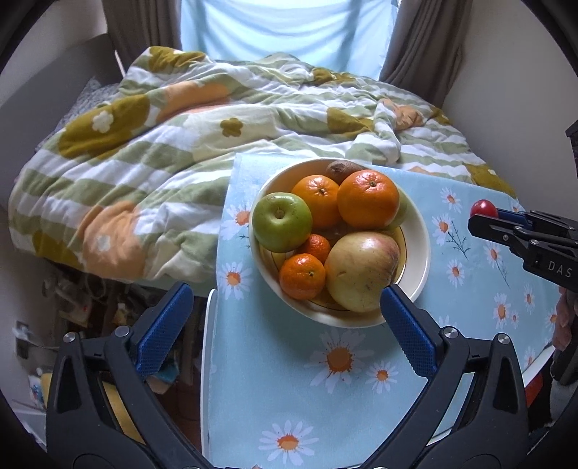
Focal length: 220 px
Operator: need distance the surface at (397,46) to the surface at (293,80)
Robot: 77.4 centimeters
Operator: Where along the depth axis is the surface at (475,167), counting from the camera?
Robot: 60.1 centimeters
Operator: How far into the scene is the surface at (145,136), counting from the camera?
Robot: 51.8 centimeters
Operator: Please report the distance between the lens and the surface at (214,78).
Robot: 61.0 centimeters
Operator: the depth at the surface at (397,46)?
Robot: 90.3 centimeters
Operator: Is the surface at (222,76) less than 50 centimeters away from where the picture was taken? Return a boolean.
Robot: false
